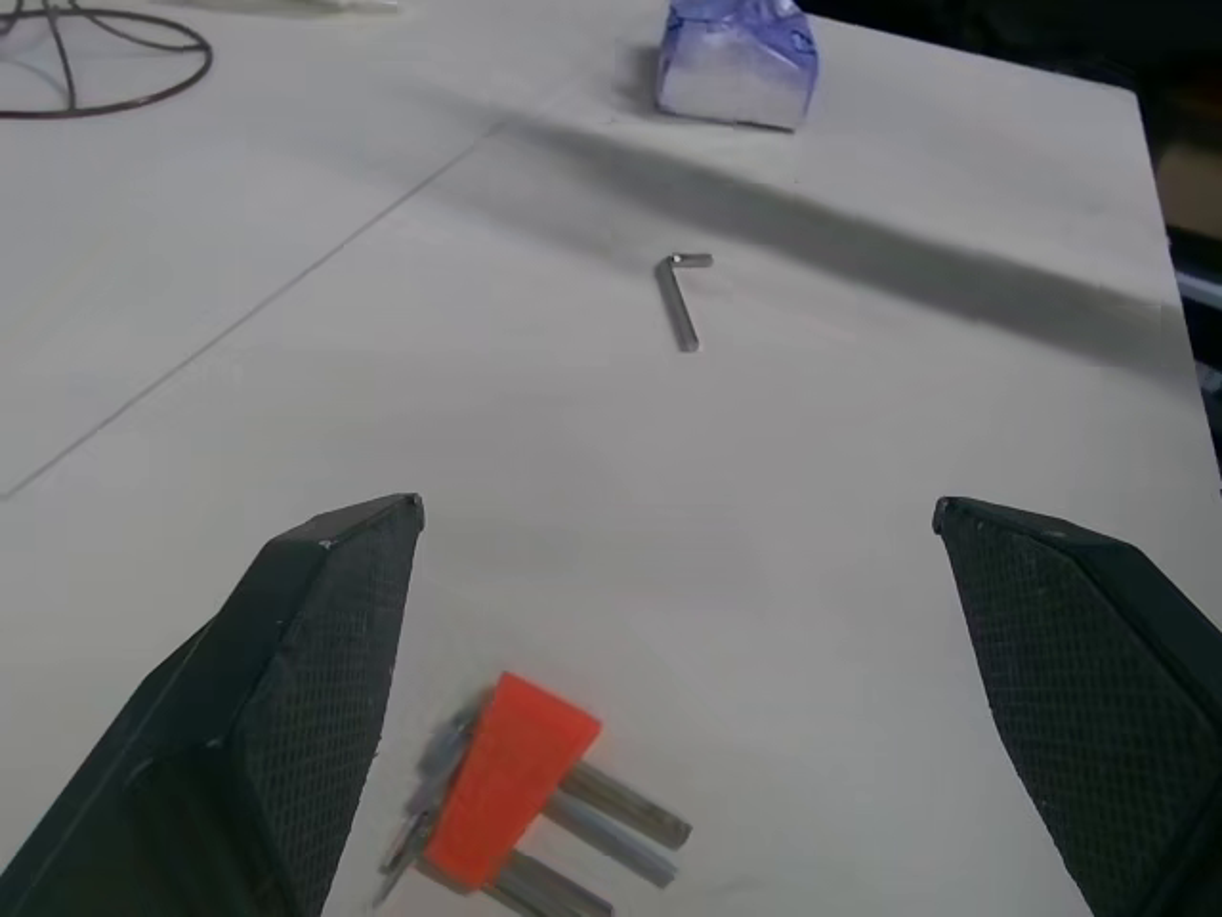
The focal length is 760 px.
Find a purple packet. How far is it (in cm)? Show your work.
Pixel: (736, 58)
Endpoints: (662, 49), (817, 69)
Apparent span = √((817 − 662)² + (69 − 49)²) = 156 px
Real span ≈ 9.6 cm
Depth = focal length × real span ÷ apparent span = 760 × 9.6 ÷ 156 = 46.8 cm
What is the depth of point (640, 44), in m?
0.55
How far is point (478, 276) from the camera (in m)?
0.33
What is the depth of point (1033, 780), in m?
0.08
